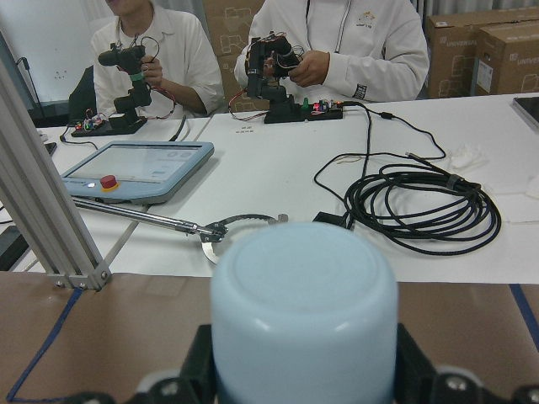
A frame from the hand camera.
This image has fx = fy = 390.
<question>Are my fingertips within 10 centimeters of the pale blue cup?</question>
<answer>yes</answer>
